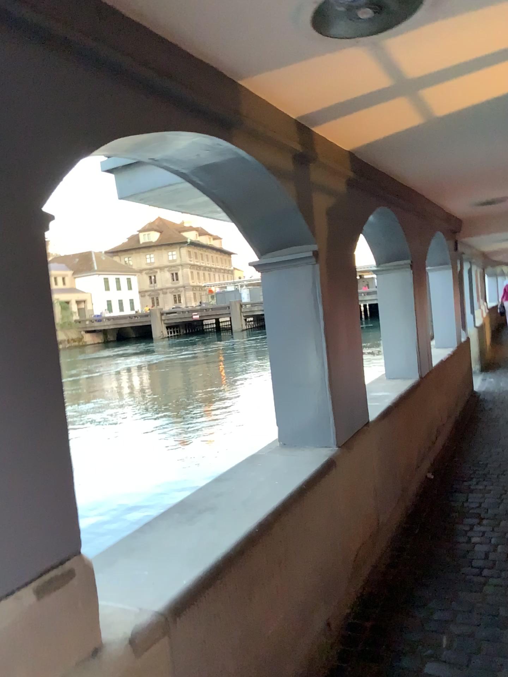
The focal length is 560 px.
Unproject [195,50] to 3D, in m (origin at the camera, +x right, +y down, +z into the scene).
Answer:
(-0.17, -0.85, 1.70)

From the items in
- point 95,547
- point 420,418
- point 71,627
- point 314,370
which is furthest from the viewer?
point 420,418

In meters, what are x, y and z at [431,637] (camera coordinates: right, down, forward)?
(0.72, 1.23, 2.26)

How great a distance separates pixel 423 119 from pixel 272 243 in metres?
0.89

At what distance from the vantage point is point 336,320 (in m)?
2.78

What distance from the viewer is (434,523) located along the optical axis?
337 cm

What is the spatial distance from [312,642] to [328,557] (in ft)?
1.09

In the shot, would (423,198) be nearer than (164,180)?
No

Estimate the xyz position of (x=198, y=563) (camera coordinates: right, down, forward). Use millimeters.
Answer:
(-152, 650, 1576)

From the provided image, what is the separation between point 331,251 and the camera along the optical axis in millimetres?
2812

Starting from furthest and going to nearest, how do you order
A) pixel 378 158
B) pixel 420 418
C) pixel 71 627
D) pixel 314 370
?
pixel 420 418, pixel 378 158, pixel 314 370, pixel 71 627

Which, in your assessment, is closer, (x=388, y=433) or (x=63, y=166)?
(x=63, y=166)

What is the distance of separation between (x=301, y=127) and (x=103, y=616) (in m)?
1.98

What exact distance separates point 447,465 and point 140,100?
384 cm

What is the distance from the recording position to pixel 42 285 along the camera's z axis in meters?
1.19

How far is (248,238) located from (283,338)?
20.1 inches

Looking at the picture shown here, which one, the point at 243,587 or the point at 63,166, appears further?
the point at 243,587

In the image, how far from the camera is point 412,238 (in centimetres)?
431

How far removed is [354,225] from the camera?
10.2ft

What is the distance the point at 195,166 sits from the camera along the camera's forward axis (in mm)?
2240

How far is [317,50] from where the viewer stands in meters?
1.80

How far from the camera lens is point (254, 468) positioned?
2.40 metres

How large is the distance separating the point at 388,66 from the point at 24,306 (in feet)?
5.04
